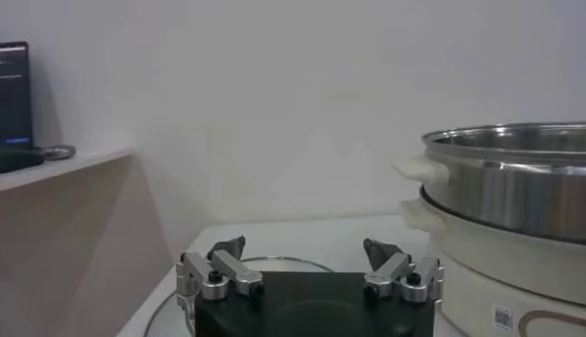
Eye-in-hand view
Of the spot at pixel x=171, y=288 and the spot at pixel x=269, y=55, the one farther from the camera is the spot at pixel x=269, y=55.
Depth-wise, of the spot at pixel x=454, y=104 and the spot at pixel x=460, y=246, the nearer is the spot at pixel x=460, y=246.
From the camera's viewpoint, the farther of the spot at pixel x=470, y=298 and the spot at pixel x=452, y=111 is the spot at pixel x=452, y=111.
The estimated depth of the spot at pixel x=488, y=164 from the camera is 10.8 inches.
